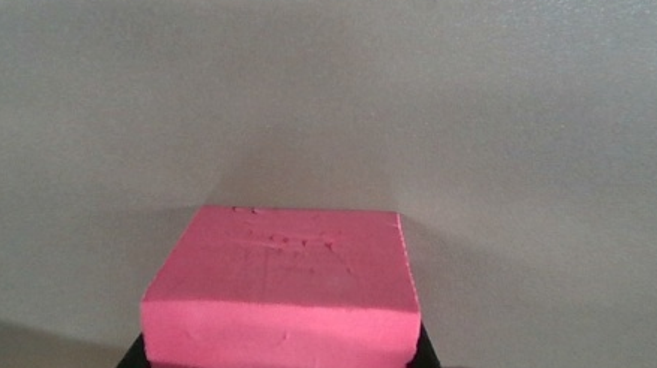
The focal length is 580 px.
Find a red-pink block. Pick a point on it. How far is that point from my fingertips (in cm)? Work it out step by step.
Where the fingertips would meet: at (285, 334), depth ≈ 16.4 cm
Red-pink block: at (282, 314), depth ≈ 12.1 cm
Ahead = object depth - fingertip depth = 12.1 - 16.4 = -4.3 cm
Right of the fingertips ≈ 0.2 cm
Down from the fingertips ≈ -2.0 cm
Distance = √(ahead² + right² + down²) = √((-4.3)² + 0.2² + (-2.0)²) = 4.7 cm
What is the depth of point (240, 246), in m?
0.15
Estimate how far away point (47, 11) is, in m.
0.17
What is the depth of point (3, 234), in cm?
18.3
